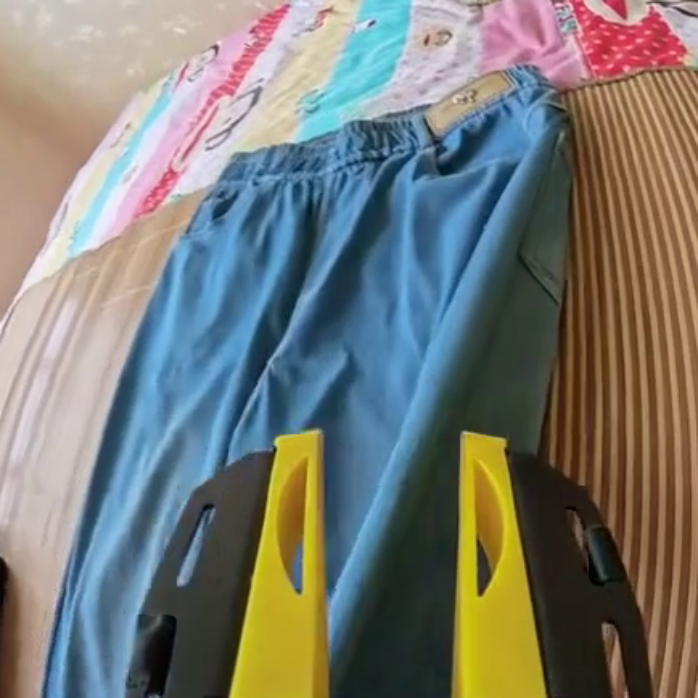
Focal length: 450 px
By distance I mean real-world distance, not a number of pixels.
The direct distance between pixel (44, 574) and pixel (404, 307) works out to 43 cm.
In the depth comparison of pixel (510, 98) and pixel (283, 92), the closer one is pixel (510, 98).
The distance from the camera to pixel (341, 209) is 34 cm.
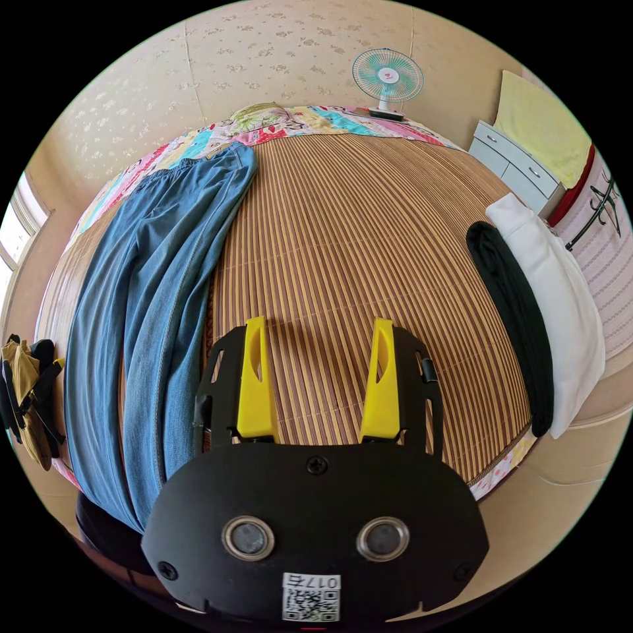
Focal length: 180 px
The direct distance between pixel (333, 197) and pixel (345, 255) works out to 12 cm.
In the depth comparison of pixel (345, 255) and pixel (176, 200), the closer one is pixel (345, 255).
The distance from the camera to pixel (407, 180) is 25 cm.
